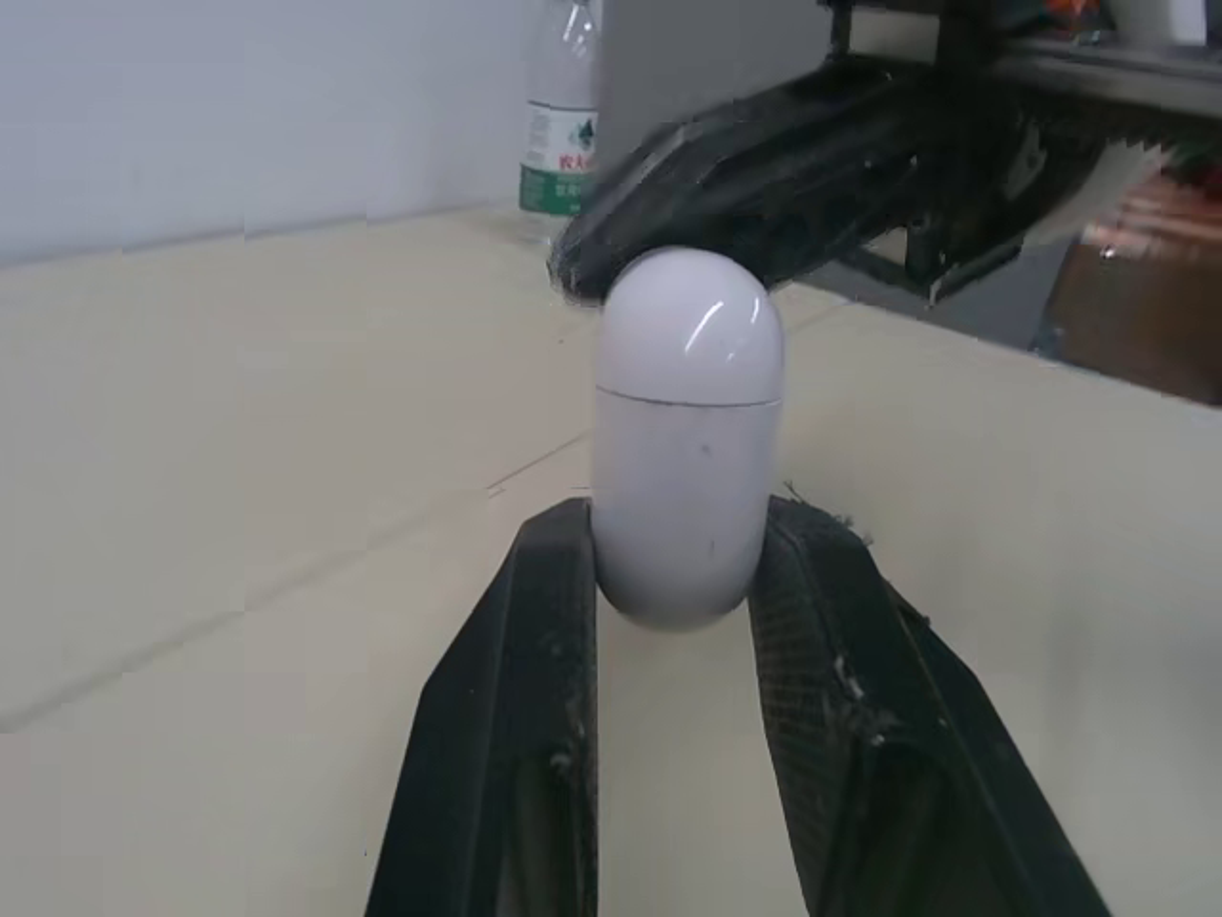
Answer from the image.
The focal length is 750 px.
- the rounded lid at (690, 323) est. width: 0.020 m
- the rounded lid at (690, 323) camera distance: 0.079 m
